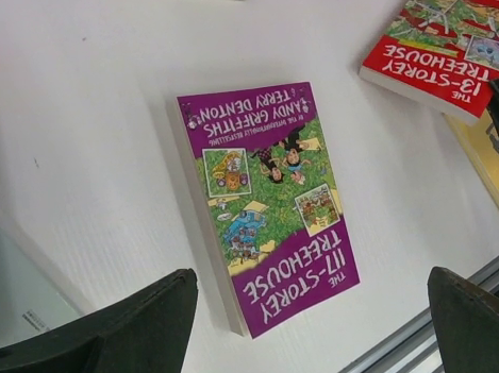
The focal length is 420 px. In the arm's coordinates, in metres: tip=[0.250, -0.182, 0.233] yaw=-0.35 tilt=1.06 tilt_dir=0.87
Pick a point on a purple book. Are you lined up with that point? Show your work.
Purple book: pixel (262, 167)
Going straight down, the gripper lands at: (175, 271)
Offset right in the picture ≈ 0.063 m
Offset up in the picture ≈ 0.087 m
Picture right, in the arm's axes = (cos(yaw), sin(yaw)) = (cos(-0.35), sin(-0.35)) = (0.939, -0.343)
Picture up, in the arm's axes = (-sin(yaw), cos(yaw)) = (0.343, 0.939)
Move = offset right × picture right + offset up × picture up = 0.063 × (0.939, -0.343) + 0.087 × (0.343, 0.939) = (0.089, 0.060) m
New position = tip + move = (0.250, -0.182) + (0.089, 0.060) = (0.339, -0.122) m
Length of the move = √(0.089² + 0.060²) = 0.107 m
Lined up (within 0.02 m)? 0.107 ≥ 0.02, so no
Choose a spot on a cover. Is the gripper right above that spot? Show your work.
Cover: pixel (453, 39)
Going straight down, the gripper lands at: (175, 271)
Offset right in the picture ≈ 0.264 m
Offset up in the picture ≈ 0.239 m
Picture right, in the arm's axes = (cos(yaw), sin(yaw)) = (cos(-0.35), sin(-0.35)) = (0.939, -0.343)
Picture up, in the arm's axes = (-sin(yaw), cos(yaw)) = (0.343, 0.939)
Move = offset right × picture right + offset up × picture up = 0.264 × (0.939, -0.343) + 0.239 × (0.343, 0.939) = (0.330, 0.134) m
New position = tip + move = (0.250, -0.182) + (0.330, 0.134) = (0.580, -0.048) m
Length of the move = √(0.330² + 0.134²) = 0.356 m
Lined up (within 0.02 m)? 0.356 ≥ 0.02, so no
